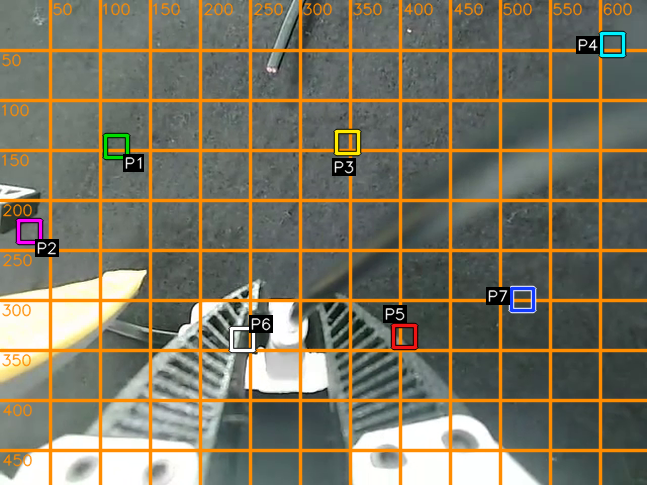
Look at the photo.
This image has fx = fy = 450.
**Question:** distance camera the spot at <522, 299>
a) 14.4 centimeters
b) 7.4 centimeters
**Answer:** a)

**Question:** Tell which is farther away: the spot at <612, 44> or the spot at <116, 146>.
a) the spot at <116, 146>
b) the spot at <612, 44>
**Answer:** a)

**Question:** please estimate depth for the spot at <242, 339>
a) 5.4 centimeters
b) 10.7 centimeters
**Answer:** b)

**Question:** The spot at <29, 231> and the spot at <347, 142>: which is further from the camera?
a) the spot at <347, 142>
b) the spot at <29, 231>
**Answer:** b)

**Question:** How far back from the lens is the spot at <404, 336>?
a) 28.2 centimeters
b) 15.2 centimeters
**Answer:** b)

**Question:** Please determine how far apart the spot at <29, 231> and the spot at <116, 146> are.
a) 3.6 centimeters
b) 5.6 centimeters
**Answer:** b)

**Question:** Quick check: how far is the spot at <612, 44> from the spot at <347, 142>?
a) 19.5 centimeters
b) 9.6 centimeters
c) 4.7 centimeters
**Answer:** b)

